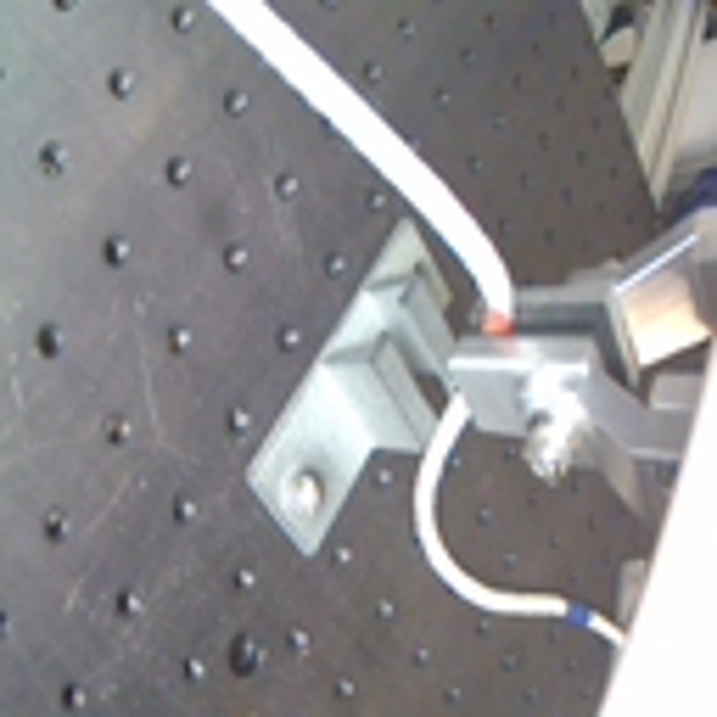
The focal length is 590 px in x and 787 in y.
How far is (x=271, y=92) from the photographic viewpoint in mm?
176

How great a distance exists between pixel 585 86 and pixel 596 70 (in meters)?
0.020

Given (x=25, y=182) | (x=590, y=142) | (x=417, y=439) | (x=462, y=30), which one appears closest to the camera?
(x=25, y=182)

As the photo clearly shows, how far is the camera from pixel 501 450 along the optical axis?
0.784ft

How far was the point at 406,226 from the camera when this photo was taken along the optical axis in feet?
0.675

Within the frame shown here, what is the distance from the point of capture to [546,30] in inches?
10.68

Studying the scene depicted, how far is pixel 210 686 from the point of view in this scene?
0.158 meters

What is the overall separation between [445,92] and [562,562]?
0.173 meters

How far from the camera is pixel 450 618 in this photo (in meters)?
0.219

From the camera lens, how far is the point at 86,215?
0.141 meters

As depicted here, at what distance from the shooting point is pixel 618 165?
31.3 cm

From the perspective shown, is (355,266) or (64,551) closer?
(64,551)

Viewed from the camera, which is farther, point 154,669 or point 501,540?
point 501,540

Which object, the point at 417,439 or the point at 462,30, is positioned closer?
the point at 417,439

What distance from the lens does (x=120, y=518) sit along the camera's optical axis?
145mm

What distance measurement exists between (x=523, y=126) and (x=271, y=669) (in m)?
0.202

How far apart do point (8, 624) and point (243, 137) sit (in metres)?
0.122

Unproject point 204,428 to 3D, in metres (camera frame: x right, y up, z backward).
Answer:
(-0.042, -0.015, -0.161)

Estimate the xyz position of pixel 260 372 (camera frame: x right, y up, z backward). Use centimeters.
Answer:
(-2.7, -0.3, -17.2)

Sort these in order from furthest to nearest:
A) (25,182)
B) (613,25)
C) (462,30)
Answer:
(613,25), (462,30), (25,182)

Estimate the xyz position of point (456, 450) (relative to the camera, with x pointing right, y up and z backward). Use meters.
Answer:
(0.040, -0.027, -0.222)

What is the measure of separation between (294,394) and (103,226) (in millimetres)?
68

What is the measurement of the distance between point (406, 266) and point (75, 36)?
122 millimetres
